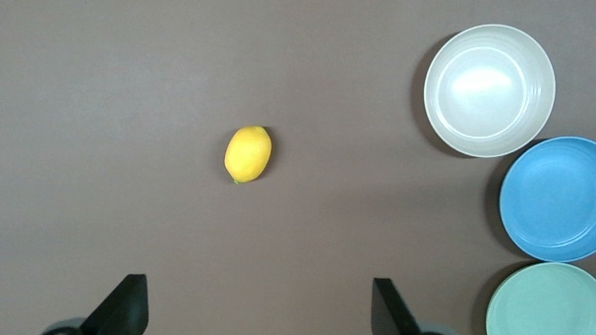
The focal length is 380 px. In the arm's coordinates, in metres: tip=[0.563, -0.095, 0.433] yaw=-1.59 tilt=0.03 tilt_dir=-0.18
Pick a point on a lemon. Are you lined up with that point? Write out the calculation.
Lemon: at (247, 155)
Going straight down, the gripper lands at: (277, 175)
Gap right in the image ≈ -0.041 m
Gap up in the image ≈ 0.036 m
Image right, in the arm's axes = (cos(yaw), sin(yaw)) = (cos(-1.59), sin(-1.59)) = (-0.019, -1.000)
Image up, in the arm's axes = (-sin(yaw), cos(yaw)) = (1.000, -0.019)
Move = gap right × image right + gap up × image up = -0.041 × (-0.019, -1.000) + 0.036 × (1.000, -0.019) = (0.037, 0.040) m
Goal = tip + move = (0.563, -0.095) + (0.037, 0.040) = (0.600, -0.055) m
Length of the move = √(0.037² + 0.040²) = 0.054 m
Lined up (within 0.02 m)? 0.054 ≥ 0.02, so no
